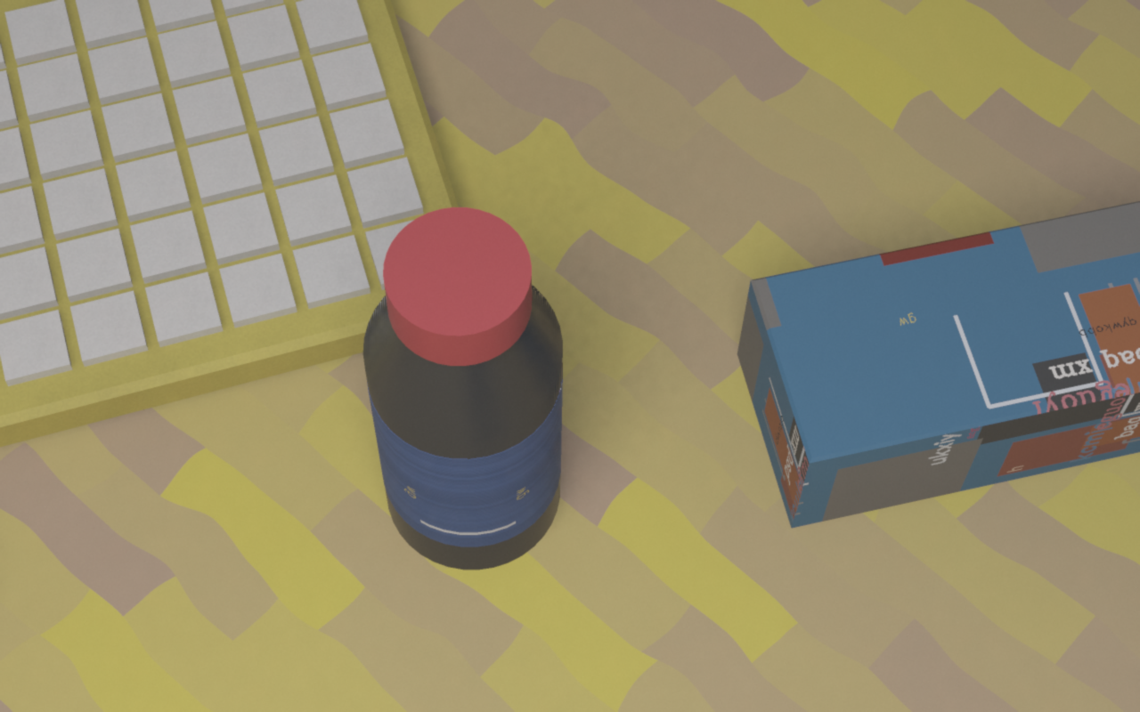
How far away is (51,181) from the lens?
0.53 m

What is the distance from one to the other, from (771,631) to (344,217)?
15.1cm

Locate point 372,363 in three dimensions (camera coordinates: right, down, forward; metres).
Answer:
(-0.042, 0.002, 0.437)

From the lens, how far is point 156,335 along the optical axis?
0.51 metres

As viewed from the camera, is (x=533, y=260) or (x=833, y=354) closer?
(x=833, y=354)

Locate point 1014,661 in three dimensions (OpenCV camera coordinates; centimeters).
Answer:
(10.6, 7.3, 49.1)

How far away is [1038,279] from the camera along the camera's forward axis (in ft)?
1.62

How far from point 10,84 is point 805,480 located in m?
0.24

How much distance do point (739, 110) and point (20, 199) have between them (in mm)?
193

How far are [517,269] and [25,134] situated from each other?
0.616 ft

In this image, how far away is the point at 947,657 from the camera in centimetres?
49.1

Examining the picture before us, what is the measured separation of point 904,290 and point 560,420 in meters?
0.09

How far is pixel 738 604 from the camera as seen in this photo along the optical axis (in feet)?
1.63

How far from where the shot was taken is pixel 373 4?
562 millimetres

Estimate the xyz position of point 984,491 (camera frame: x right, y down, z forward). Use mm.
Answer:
(103, 34, 511)

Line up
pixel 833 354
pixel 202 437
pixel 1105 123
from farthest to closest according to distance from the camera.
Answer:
pixel 1105 123, pixel 202 437, pixel 833 354

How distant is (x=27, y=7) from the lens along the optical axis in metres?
0.56

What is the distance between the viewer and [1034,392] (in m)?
0.48

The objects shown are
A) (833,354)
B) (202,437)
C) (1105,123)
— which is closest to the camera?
(833,354)

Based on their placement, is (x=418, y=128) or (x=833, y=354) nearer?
(x=833, y=354)

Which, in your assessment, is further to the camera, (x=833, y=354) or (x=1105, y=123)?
(x=1105, y=123)

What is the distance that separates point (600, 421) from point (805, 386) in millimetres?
62

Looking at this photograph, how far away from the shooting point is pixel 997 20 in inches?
22.79
